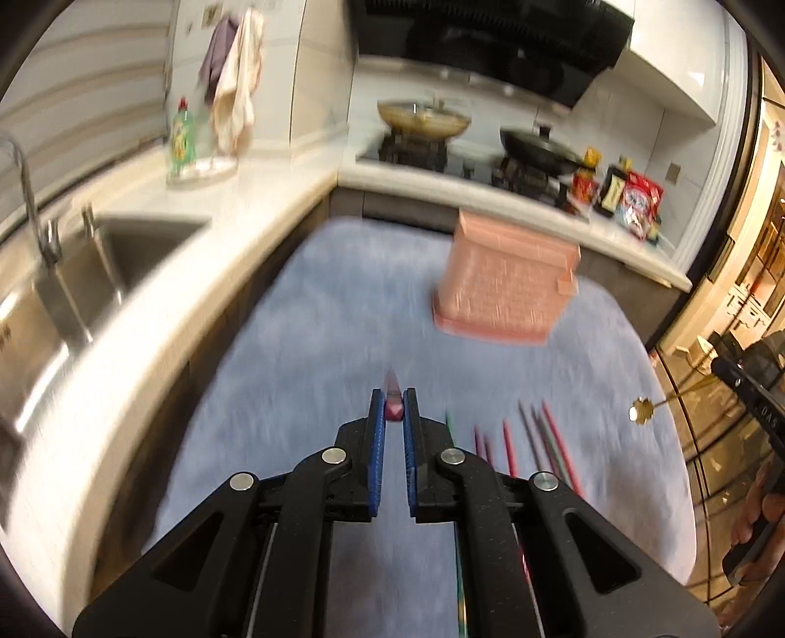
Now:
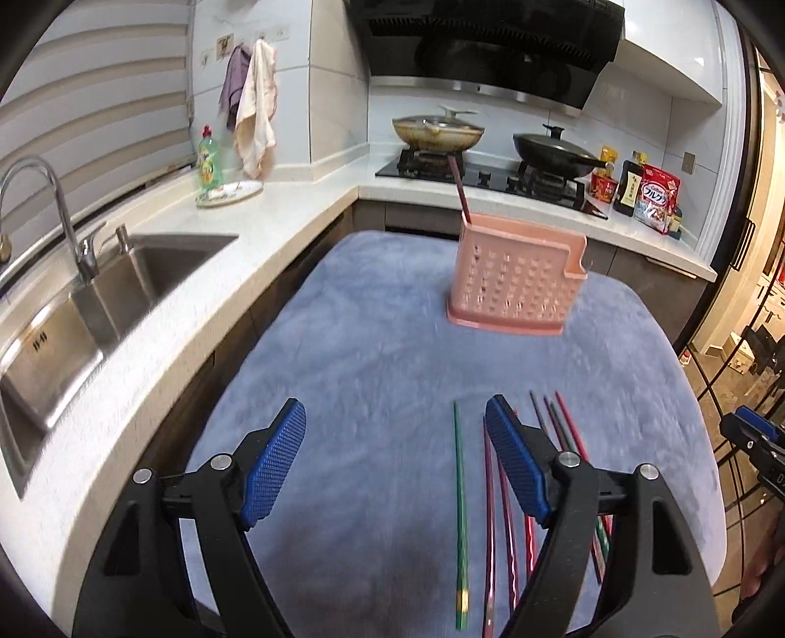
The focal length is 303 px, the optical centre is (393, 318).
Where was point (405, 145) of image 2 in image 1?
[387, 129]
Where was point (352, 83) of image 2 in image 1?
[339, 61]
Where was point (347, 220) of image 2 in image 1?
[324, 206]
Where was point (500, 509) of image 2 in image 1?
hidden
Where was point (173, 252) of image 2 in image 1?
[141, 238]
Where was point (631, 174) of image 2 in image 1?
[614, 179]
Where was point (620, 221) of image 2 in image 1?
[599, 223]
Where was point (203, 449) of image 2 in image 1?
[185, 469]
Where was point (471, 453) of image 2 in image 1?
hidden
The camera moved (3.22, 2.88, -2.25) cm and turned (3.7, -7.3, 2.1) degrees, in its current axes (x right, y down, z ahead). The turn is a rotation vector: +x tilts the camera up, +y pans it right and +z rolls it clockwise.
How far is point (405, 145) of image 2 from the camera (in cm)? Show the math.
Same point in image 1: (387, 129)
Lens distortion: too large to triangulate
Estimated depth ~ 118.2 cm
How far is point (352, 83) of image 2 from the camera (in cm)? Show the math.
Same point in image 1: (339, 61)
Lens distortion: too large to triangulate
Estimated depth ~ 86.7 cm
